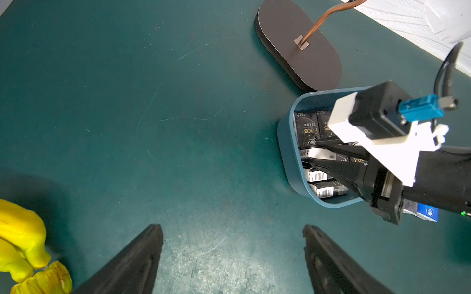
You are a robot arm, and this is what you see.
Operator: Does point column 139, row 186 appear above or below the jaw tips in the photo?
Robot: above
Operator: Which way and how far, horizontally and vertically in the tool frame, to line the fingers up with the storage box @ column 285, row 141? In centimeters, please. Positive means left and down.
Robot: -8.3, 3.0
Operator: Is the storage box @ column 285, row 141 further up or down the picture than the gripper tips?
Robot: up
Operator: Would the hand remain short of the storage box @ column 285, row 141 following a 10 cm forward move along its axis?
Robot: yes
